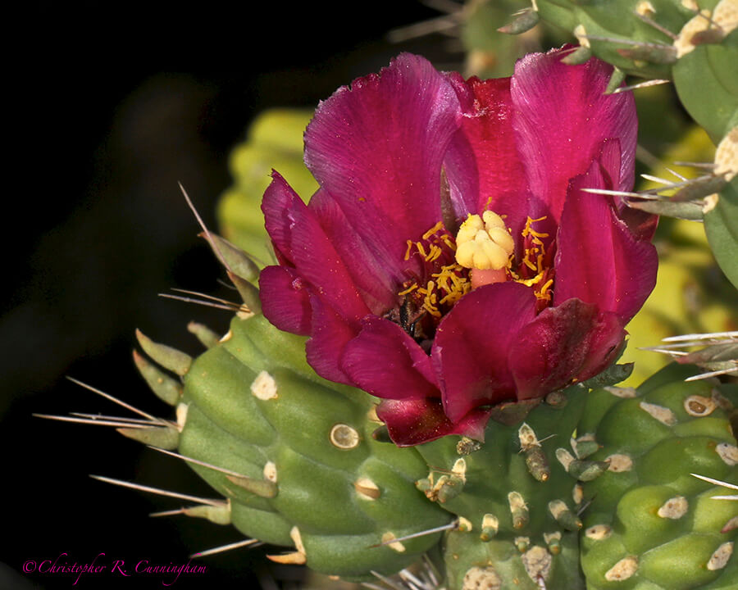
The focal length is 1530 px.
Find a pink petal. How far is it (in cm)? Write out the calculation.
Position in the image: (385, 150)
Edge pixels: (372, 242), (400, 55)
Size in the image = sqrt((400 - 372)**2 + (242 - 55)**2) = 189 px
Physical size ~ 3.0 cm
Depth = focal length * physical size / size in the image = 1530 * 3.0 / 189 = 24.3 cm
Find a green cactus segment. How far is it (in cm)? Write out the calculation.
Position in the image: (299, 458)
Edge pixels: (147, 342), (412, 561)
Size in the image = sqrt((412 - 147)**2 + (561 - 342)**2) = 344 px
Physical size ~ 5.8 cm
Depth = focal length * physical size / size in the image = 1530 * 5.8 / 344 = 25.8 cm
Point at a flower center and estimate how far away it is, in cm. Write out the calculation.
Position in the image: (469, 270)
Edge pixels: (384, 315), (548, 235)
Size in the image = sqrt((548 - 384)**2 + (315 - 235)**2) = 182 px
Physical size ~ 3.0 cm
Depth = focal length * physical size / size in the image = 1530 * 3.0 / 182 = 25.2 cm
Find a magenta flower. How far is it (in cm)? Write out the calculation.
Position in the image: (460, 240)
Edge pixels: (309, 355), (634, 112)
Size in the image = sqrt((634 - 309)**2 + (355 - 112)**2) = 406 px
Physical size ~ 6.3 cm
Depth = focal length * physical size / size in the image = 1530 * 6.3 / 406 = 23.7 cm
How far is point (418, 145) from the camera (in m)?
0.246
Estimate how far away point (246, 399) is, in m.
0.257
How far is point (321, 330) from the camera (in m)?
0.226
